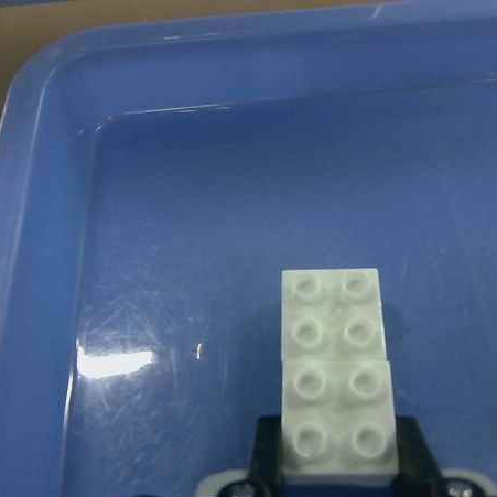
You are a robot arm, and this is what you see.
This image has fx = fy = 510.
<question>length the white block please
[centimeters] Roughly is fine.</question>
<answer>Around 6 centimetres</answer>
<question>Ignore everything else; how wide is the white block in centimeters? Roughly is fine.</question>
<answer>Around 3 centimetres</answer>
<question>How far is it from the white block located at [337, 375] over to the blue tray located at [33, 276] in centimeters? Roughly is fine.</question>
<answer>Around 11 centimetres</answer>
